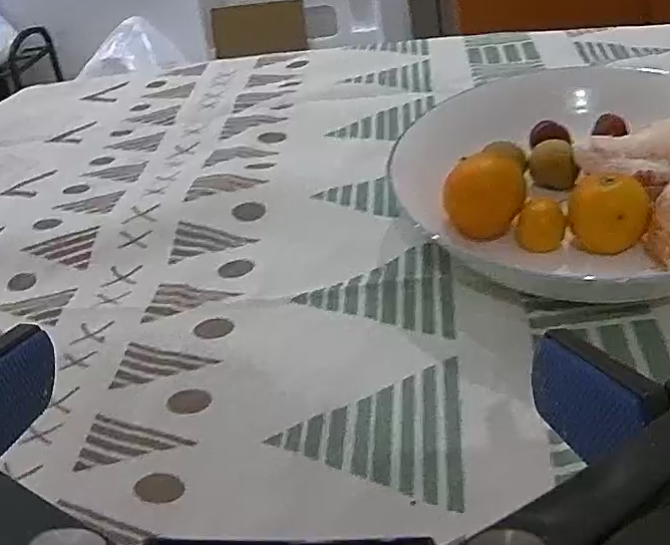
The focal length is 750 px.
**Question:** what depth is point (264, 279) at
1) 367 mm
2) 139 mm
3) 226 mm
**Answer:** 1

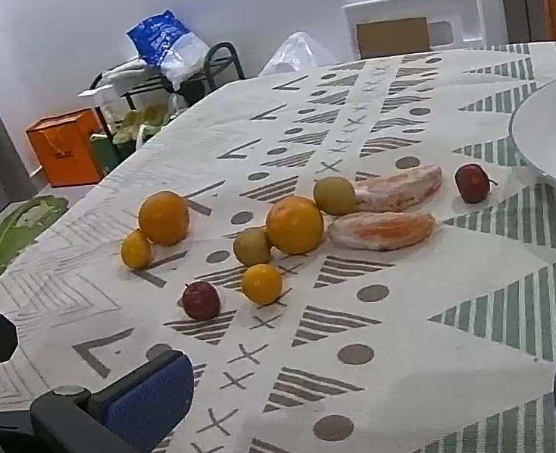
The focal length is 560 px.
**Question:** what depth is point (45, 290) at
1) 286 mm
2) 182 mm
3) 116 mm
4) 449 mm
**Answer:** 4

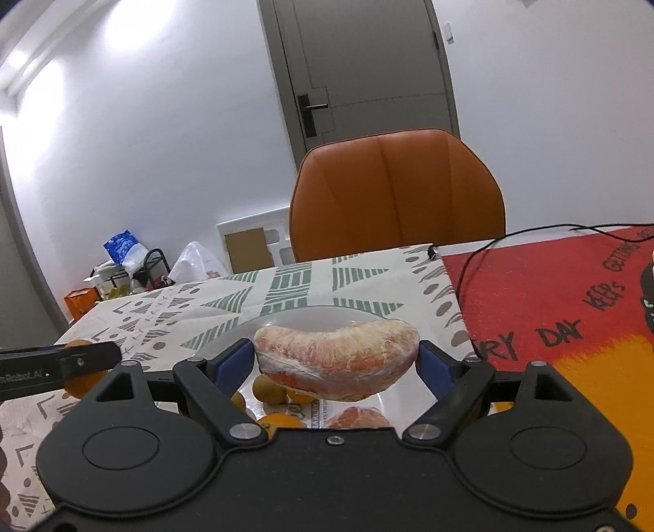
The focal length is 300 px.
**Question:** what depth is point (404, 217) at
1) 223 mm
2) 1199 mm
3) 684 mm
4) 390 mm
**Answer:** 3

